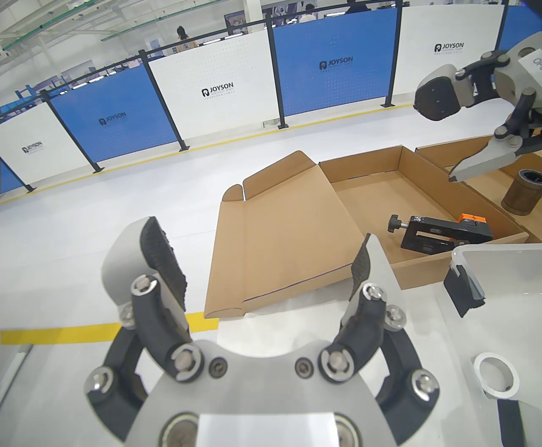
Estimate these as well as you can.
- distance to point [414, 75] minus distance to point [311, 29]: 0.36 m
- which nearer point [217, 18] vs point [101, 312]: point [101, 312]
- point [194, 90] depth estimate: 2.38 m
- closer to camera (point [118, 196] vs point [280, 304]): point [280, 304]
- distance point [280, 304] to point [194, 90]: 2.83 m
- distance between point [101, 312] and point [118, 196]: 1.42 m
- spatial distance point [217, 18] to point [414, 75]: 2.69 m
